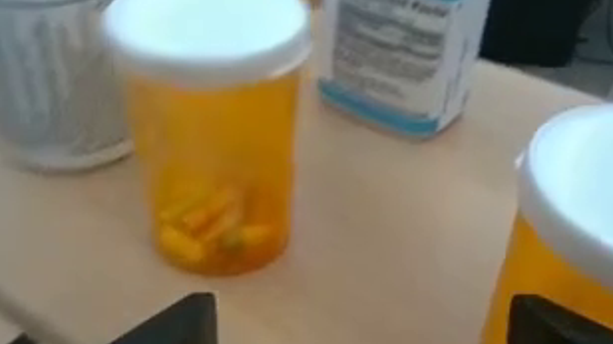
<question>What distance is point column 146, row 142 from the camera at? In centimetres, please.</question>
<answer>15</answer>
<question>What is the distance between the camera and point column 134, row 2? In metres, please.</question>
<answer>0.15</answer>
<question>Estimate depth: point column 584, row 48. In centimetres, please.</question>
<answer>218</answer>
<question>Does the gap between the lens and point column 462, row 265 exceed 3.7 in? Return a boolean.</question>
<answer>True</answer>
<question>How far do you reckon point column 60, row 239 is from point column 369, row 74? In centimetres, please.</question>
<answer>11</answer>
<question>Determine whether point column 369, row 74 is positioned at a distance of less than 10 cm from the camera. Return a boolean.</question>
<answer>False</answer>
